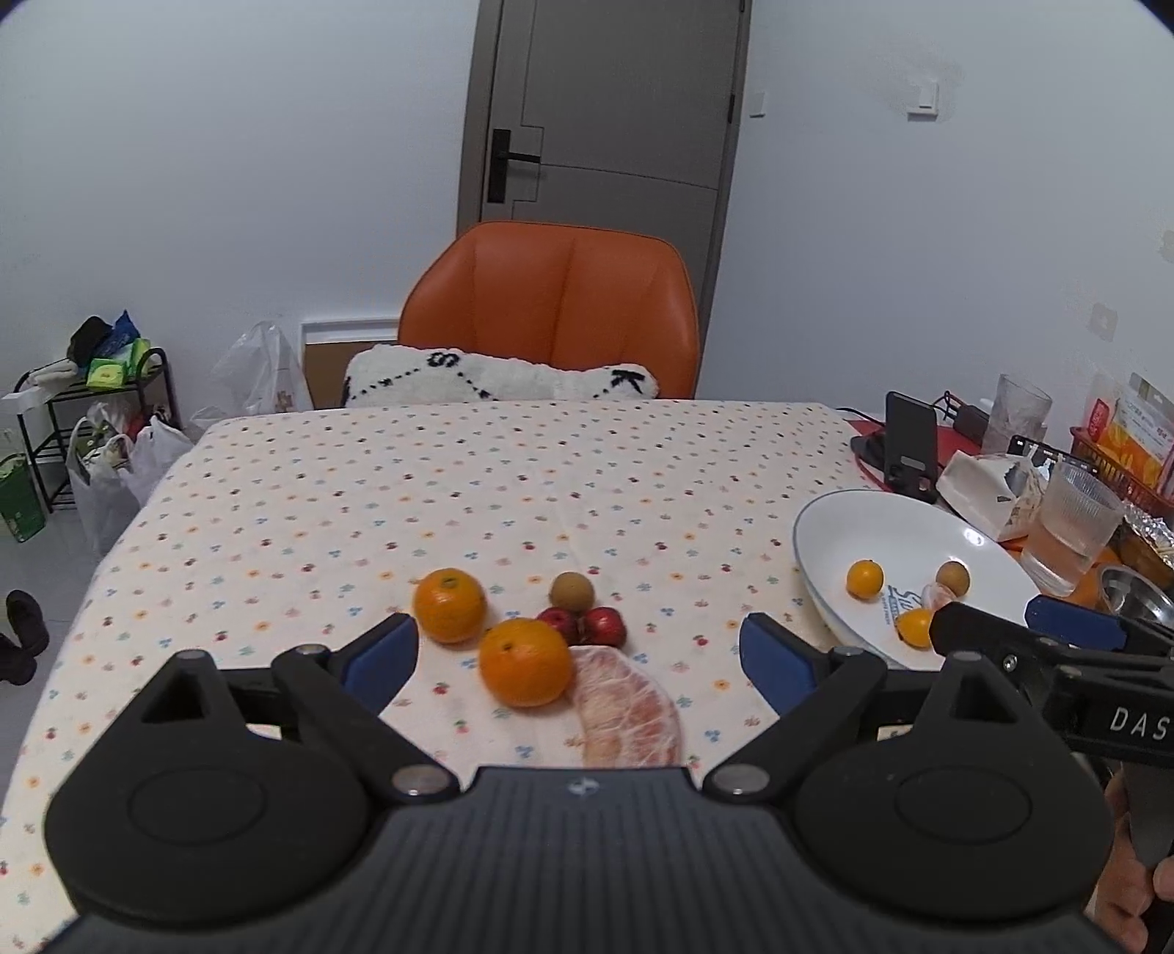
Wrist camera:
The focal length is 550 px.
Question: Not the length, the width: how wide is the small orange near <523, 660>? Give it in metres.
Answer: 0.041

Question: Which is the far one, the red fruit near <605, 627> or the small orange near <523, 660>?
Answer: red fruit

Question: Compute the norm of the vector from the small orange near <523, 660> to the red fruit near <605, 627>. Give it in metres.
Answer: 0.053

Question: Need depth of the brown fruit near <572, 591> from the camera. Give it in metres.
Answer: 0.284

